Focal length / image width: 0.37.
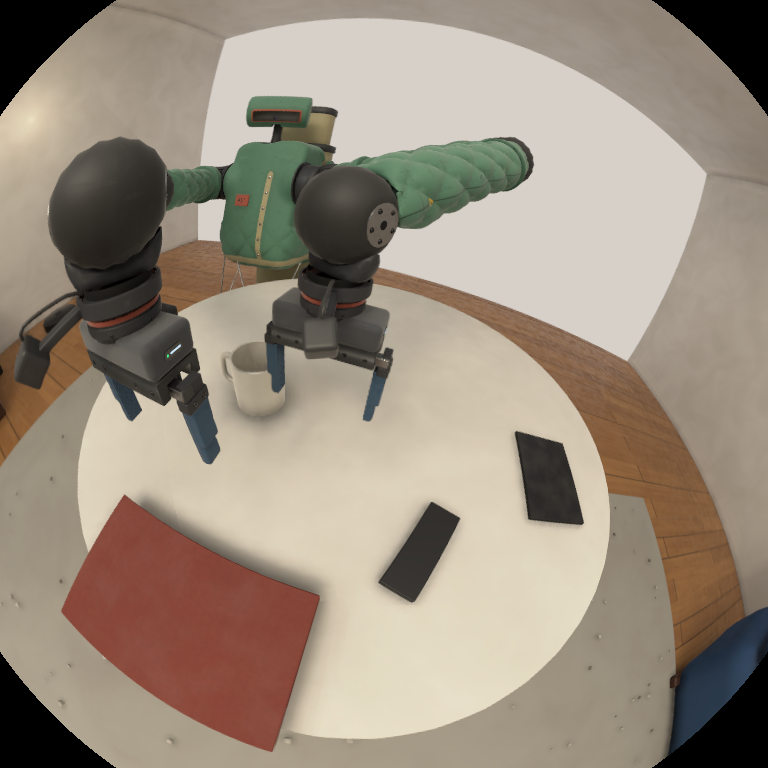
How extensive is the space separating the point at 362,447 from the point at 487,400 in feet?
1.041

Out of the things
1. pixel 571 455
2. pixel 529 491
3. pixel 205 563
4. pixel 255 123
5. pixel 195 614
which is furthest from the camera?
pixel 255 123

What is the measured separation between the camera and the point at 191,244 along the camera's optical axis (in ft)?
8.618

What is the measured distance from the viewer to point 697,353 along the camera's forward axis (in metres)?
1.554

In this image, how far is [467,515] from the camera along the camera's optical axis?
1.229 ft

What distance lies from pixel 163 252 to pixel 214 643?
3678 millimetres

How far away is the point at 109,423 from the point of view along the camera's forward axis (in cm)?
32.7

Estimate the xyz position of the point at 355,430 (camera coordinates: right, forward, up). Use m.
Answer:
(-0.047, 0.461, -0.077)

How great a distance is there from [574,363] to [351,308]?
2.509 meters

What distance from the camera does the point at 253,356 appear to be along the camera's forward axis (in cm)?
44.7

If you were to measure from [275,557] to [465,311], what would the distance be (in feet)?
7.672

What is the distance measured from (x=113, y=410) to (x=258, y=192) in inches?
29.57

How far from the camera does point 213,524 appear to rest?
0.927 feet

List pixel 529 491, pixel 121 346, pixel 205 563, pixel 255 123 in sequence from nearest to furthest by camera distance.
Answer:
pixel 121 346, pixel 205 563, pixel 529 491, pixel 255 123

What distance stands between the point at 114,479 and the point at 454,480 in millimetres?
537

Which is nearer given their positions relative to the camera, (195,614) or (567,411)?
(195,614)

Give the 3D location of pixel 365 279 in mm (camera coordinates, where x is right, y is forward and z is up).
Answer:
(-16, 227, 88)

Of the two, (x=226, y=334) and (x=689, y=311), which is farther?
(x=689, y=311)

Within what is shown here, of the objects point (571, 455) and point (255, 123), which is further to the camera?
point (255, 123)

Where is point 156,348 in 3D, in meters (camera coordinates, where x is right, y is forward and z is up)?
(-0.142, 0.135, 0.022)

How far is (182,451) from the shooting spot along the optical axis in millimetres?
345

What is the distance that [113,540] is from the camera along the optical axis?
185 millimetres

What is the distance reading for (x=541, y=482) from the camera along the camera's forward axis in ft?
1.425
